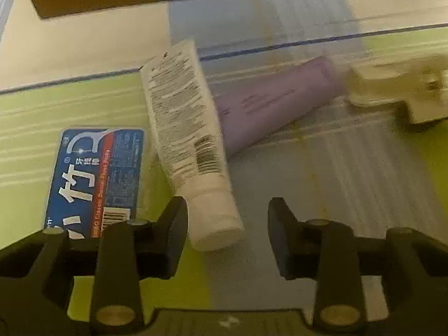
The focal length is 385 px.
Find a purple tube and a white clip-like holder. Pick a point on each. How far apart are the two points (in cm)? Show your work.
Purple tube: at (275, 105), depth ≈ 22.8 cm
White clip-like holder: at (404, 90), depth ≈ 22.0 cm
Offset in the image plane ≈ 8.1 cm
Depth offset = 22.8 - 22.0 = 0.8 cm
Total distance = √(offset in the image plane² + depth offset²) = √(8.1² + 0.8²) = 8.1 cm
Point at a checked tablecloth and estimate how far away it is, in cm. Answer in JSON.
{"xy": [342, 208], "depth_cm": 21.0}
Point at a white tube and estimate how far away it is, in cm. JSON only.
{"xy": [188, 136], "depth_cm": 17.1}
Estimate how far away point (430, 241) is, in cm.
8.3
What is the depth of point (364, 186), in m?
0.218
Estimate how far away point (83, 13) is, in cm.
29.4
